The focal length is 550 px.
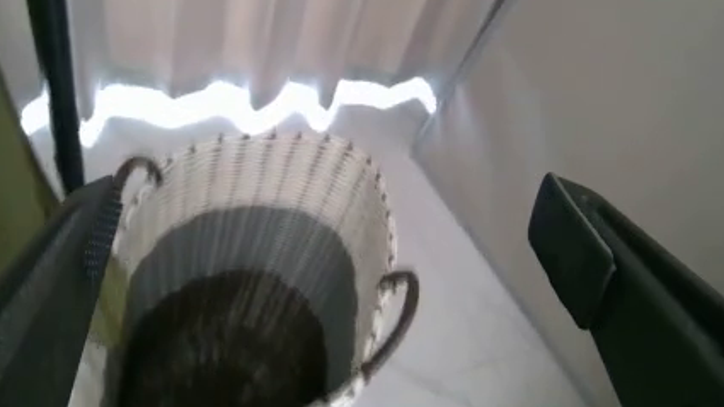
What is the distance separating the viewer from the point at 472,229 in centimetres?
151.7

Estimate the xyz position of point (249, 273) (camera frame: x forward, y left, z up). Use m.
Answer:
(0.900, 0.185, -0.115)

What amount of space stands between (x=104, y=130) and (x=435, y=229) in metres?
0.889

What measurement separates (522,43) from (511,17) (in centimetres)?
7.3

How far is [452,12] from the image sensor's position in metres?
1.530

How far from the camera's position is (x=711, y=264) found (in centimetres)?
101.5

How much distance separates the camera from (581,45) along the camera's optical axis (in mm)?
1214

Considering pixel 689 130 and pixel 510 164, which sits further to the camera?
pixel 510 164

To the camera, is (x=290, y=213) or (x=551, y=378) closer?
(x=290, y=213)

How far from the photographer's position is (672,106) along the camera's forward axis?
41.85 inches

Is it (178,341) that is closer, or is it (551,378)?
(178,341)

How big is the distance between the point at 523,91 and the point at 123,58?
3.125ft

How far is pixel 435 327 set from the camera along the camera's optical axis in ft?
4.086

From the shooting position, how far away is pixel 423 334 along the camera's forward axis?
1219 millimetres

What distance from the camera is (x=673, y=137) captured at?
3.485 ft

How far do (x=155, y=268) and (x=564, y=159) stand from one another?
901 mm

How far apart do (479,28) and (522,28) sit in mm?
240

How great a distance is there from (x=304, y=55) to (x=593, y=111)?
711 mm

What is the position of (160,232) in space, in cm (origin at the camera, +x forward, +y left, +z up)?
(73.3, 27.5, -4.0)

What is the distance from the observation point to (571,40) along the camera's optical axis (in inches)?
48.59

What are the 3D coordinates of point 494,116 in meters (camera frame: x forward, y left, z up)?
(1.434, -0.326, 0.216)
